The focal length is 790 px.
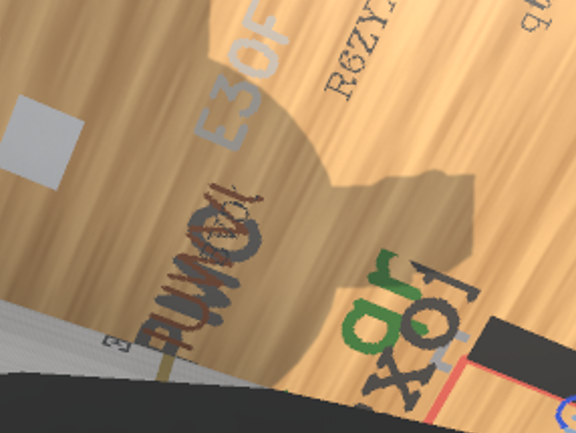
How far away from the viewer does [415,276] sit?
191 millimetres

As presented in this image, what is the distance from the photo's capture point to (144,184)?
183 millimetres

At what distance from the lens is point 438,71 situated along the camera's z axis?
6.72 inches

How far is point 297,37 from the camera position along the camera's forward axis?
0.17 meters

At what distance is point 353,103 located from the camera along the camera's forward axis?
0.17m

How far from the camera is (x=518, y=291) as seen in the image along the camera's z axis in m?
0.19

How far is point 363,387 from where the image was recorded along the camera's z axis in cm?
20.3

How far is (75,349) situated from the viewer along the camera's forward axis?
18.9 cm

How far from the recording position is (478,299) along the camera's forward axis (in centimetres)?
19.2
